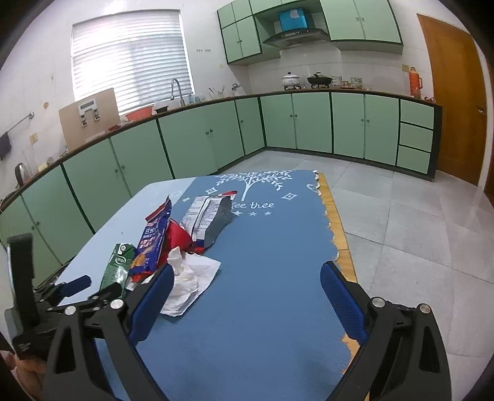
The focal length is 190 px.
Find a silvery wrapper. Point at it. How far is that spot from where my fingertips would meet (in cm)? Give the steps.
Where the fingertips would meet: pixel (248, 263), depth: about 12.9 cm
Silvery wrapper: pixel (207, 219), depth: about 29.7 cm
Forward = object depth - fingertip depth = 29.7 - 12.9 = 16.8 cm
Right of the fingertips: about -6.4 cm
Down from the fingertips: about -2.3 cm
Distance = sqrt(forward^2 + right^2 + down^2) = sqrt(16.8^2 + (-6.4)^2 + (-2.3)^2) = 18.1 cm
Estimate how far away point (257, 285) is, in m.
0.22
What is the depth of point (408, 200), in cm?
106.4
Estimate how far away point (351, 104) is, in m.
1.46
